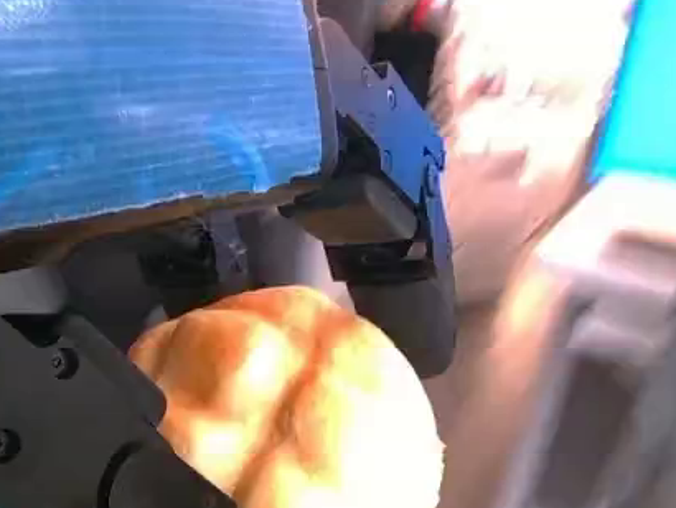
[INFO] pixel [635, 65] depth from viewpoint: 1.0 m
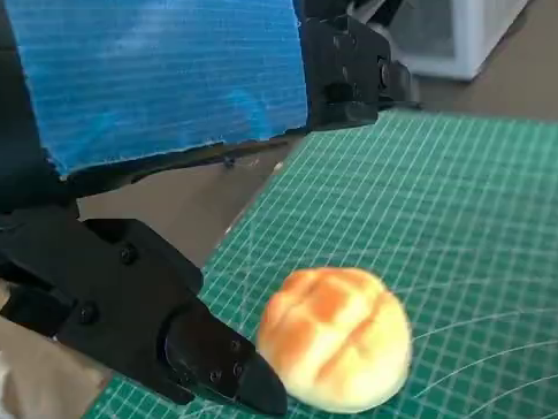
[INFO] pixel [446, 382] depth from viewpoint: 0.2 m
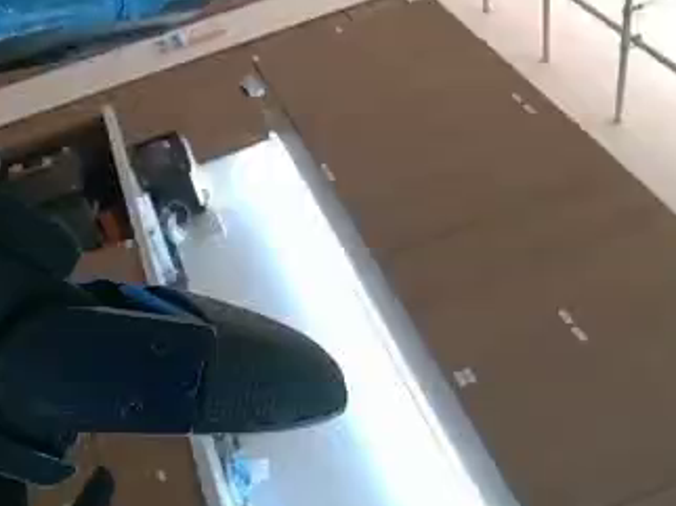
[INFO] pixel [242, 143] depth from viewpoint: 3.3 m
